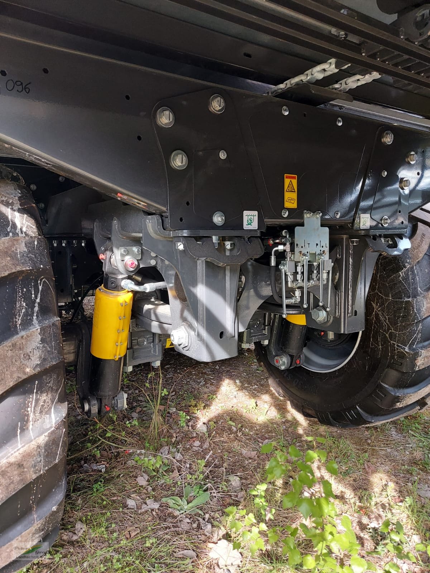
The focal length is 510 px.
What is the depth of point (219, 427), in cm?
320.5
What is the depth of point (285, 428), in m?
3.213
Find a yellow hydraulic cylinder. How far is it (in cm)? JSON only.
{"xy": [110, 323], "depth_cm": 235.1}
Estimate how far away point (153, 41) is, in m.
1.722
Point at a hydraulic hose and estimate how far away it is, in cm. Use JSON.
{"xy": [274, 285], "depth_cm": 240.5}
